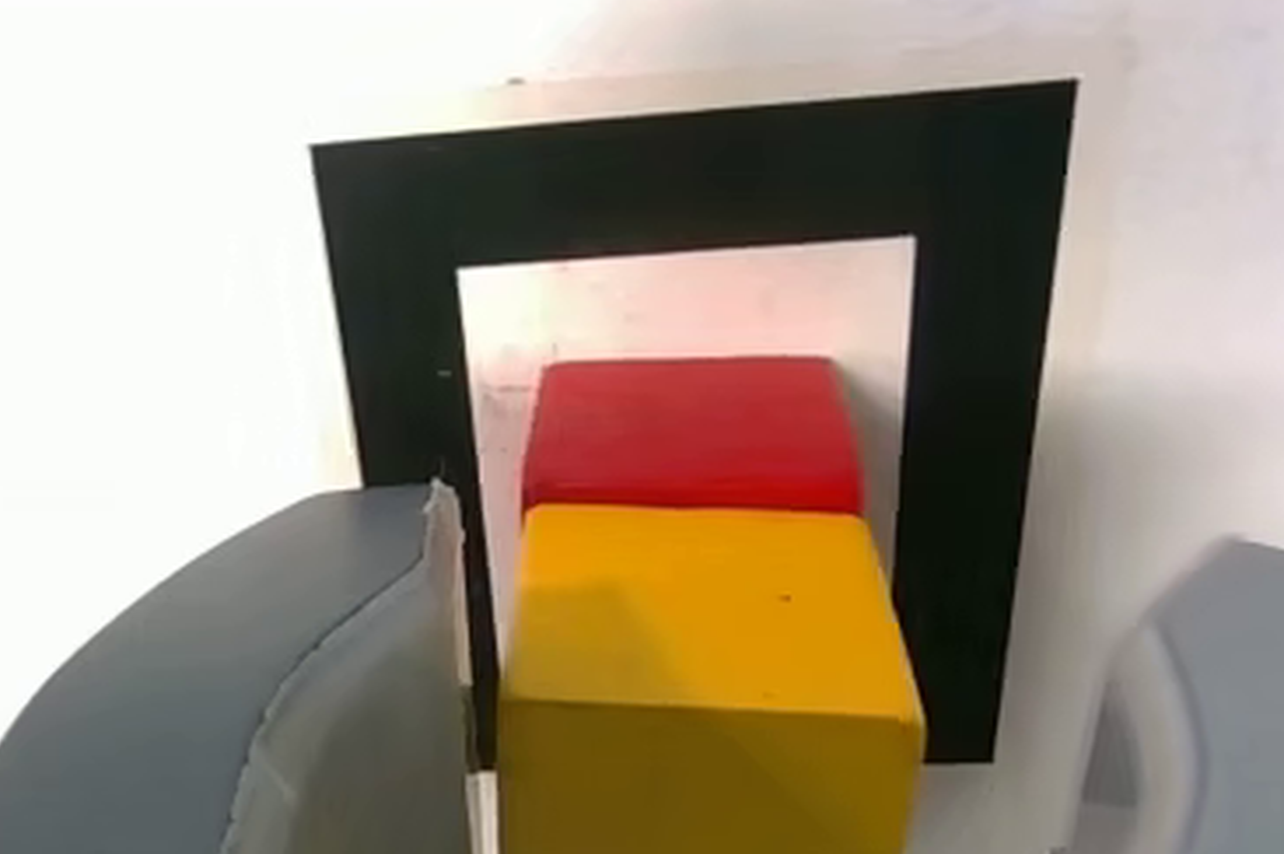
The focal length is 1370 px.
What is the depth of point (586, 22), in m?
0.17
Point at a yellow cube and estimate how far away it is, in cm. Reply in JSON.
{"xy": [711, 729], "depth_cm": 12.7}
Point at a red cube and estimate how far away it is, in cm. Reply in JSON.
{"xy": [743, 432], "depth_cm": 17.2}
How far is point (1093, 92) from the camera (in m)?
0.17
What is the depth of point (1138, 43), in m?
0.16
